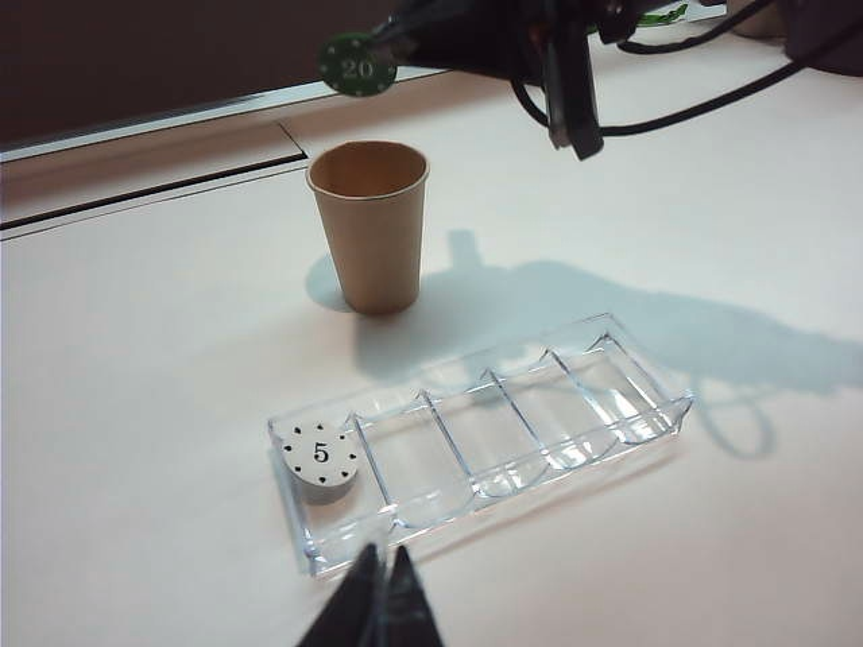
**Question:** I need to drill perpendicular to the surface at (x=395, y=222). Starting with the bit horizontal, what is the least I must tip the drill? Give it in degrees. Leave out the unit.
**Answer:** 9

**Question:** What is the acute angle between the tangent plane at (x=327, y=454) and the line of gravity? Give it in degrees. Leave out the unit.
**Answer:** 76

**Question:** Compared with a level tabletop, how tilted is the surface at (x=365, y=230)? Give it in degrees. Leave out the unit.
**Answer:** 82

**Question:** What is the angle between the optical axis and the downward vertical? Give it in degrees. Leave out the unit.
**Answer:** 49

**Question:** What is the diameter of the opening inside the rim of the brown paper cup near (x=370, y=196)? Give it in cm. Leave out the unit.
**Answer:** 7.0

